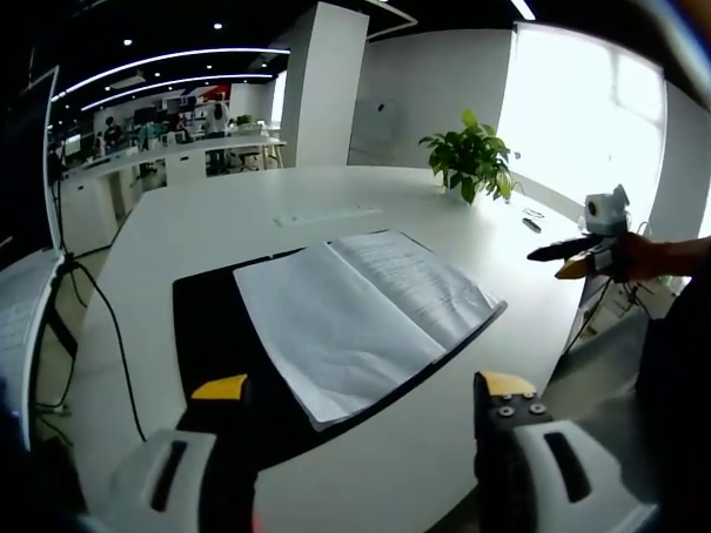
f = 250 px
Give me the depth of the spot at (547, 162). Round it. 66 inches, roughly.
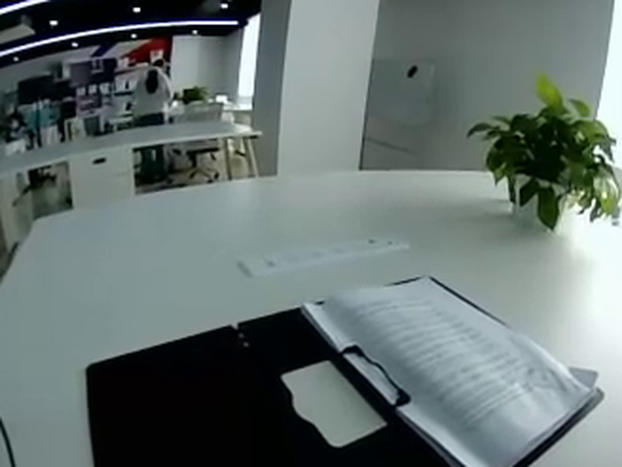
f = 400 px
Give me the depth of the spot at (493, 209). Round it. 40 inches, roughly.
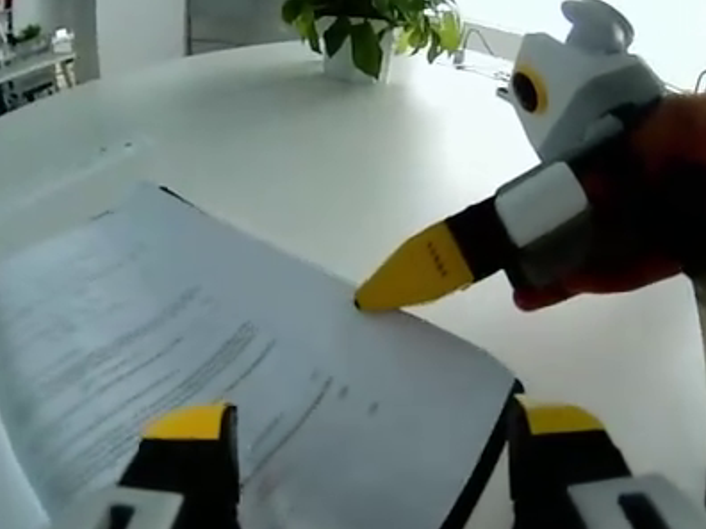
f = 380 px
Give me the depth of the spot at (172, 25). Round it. 84 inches, roughly.
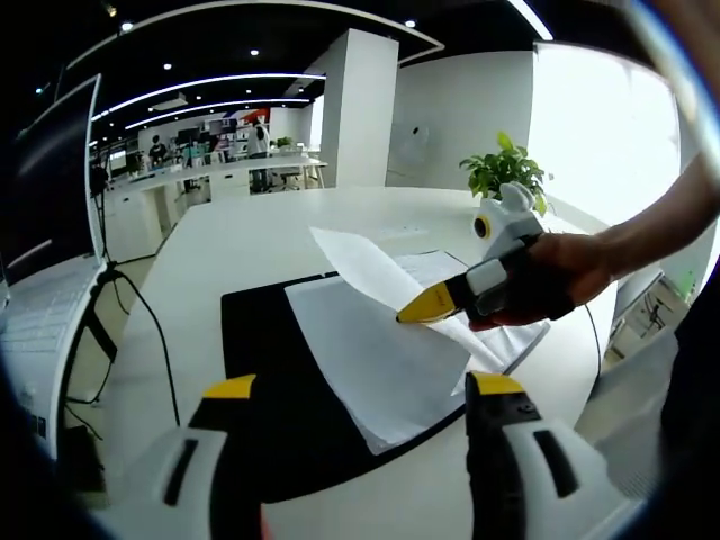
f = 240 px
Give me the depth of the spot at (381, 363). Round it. 10 inches, roughly.
